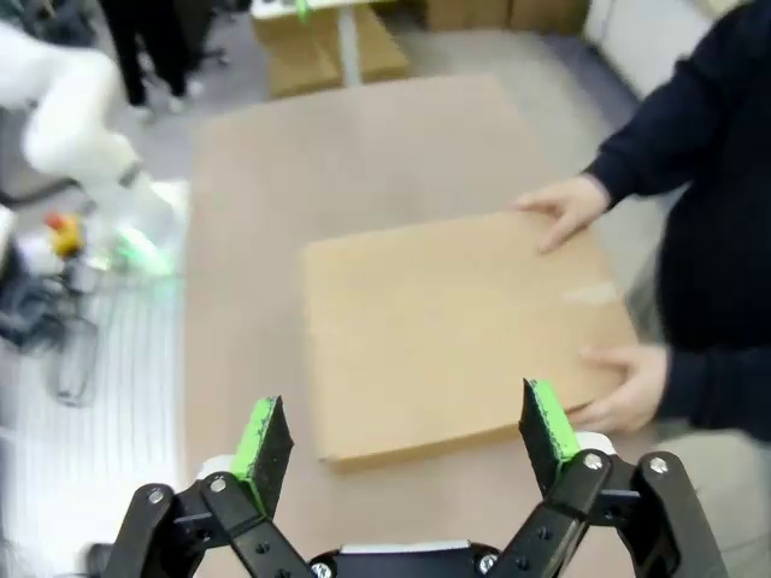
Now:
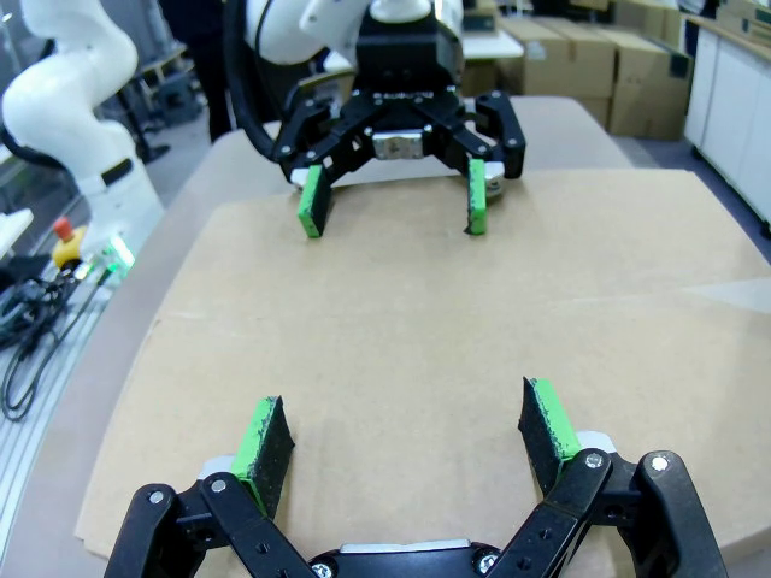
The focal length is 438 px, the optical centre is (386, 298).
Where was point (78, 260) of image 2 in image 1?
[83, 250]
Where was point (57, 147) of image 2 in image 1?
[75, 173]
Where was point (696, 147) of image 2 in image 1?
[595, 42]
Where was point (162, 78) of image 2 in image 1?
[52, 13]
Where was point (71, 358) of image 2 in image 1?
[113, 341]
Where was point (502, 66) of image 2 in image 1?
out of view
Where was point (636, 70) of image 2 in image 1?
out of view
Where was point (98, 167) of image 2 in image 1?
[114, 176]
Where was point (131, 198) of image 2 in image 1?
[140, 194]
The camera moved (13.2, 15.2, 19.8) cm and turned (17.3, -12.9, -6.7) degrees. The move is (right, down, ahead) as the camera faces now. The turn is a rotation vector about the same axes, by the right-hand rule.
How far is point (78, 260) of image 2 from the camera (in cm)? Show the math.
Same point in image 1: (83, 250)
Lens distortion: too large to triangulate
Estimated depth ≈ 68.2 cm
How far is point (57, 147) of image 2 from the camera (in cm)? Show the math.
Same point in image 1: (75, 173)
Lens distortion: too large to triangulate
Estimated depth ≈ 45.6 cm
